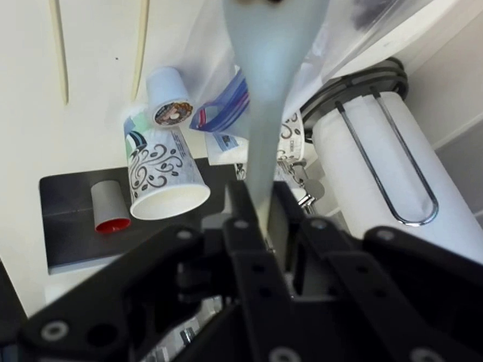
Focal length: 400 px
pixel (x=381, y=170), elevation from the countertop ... 135 millimetres
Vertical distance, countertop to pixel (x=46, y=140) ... 0 millimetres
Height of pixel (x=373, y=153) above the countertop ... 114 millimetres
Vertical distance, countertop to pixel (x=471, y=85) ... 36 millimetres
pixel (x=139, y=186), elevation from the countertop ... 99 millimetres
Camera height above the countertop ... 260 millimetres
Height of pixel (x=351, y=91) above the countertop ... 29 millimetres
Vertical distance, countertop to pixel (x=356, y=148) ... 99 millimetres
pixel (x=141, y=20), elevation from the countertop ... 0 millimetres
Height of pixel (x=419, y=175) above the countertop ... 155 millimetres
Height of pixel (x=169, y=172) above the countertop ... 97 millimetres
